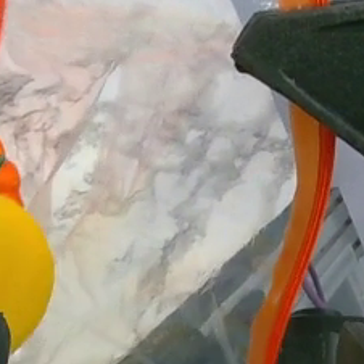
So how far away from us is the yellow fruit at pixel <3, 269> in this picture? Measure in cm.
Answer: 23.1 cm.
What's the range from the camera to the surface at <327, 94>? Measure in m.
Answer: 0.160 m.
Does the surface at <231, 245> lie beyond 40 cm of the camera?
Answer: Yes.
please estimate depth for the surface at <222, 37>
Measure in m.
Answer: 0.654 m.
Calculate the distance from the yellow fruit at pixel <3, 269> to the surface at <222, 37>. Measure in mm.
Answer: 470 mm.
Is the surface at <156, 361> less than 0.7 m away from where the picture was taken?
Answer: Yes.
